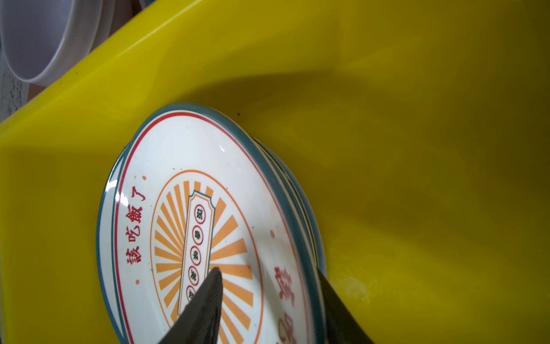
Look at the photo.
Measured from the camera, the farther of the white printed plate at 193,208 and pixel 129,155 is pixel 129,155.
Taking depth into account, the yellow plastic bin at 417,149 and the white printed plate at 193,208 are 5.9 in apart.
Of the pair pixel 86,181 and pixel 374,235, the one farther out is pixel 86,181.
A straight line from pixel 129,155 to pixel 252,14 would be 5.7 in long.
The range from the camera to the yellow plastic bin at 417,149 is 4.7 in.
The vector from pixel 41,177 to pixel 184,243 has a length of 5.2 in.
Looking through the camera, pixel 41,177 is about 6.2 in away.
